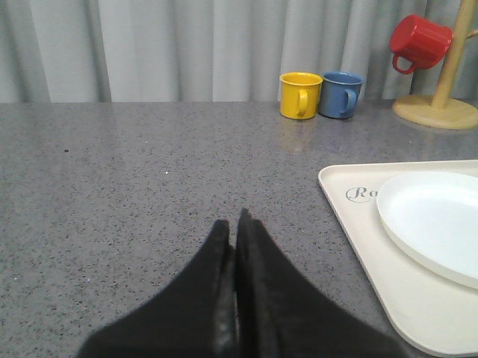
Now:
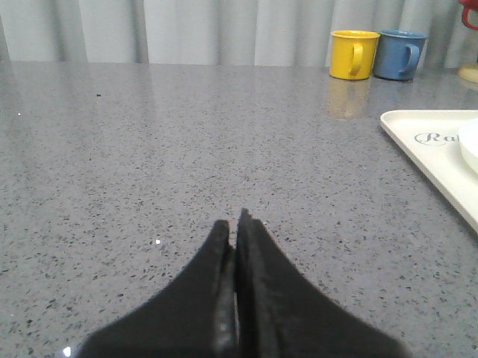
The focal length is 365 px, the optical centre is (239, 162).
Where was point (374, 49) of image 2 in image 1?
[318, 92]
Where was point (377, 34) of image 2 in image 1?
[320, 79]
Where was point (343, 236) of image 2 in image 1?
hidden
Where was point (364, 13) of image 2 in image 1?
[310, 54]
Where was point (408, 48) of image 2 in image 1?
[346, 93]
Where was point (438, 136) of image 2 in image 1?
[365, 190]
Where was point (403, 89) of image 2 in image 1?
[343, 131]
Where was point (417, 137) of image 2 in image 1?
[347, 193]
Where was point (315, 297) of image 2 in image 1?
on the gripper
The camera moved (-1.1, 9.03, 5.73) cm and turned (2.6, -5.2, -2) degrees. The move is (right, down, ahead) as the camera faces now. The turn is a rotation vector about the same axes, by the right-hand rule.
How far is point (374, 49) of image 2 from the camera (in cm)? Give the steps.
Match in image 1: (318, 92)
Lens distortion: small
With the camera's turn undone = (318, 92) rotated by (-2.6, 5.2, 2) degrees = (355, 111)
Parallax in y = 111 - 49 = 62 px
Pixels from centre = 111 - 162 = -51 px
Depth = (focal length × move down - pixels from centre × move ahead) / parallax = (365 × 9.03 - (-51) × 5.73) / 62 = (3295.95 - (-292.23)) / 62 = 3588.18 / 62 = 57.9 cm
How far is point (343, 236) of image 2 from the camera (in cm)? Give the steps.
Match in image 1: hidden, so can't triangulate
Estimated depth ≈ 23.6 cm
